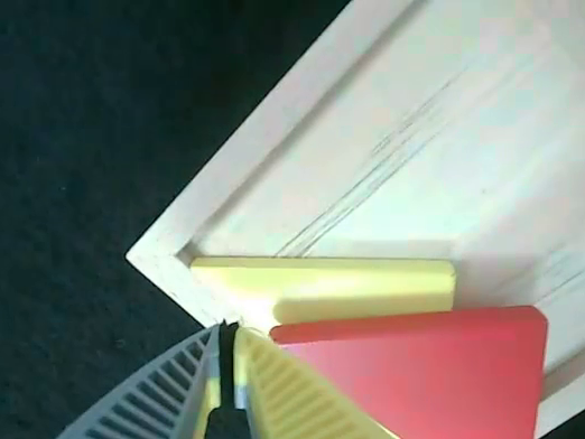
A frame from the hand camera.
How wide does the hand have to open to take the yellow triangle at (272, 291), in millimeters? 17 mm
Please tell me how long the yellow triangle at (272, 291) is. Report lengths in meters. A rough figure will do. 0.06 m
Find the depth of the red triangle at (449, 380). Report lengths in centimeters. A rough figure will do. 13 cm
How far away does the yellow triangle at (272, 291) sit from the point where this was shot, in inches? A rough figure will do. 5 in
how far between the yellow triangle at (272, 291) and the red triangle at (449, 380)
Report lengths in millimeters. 51 mm
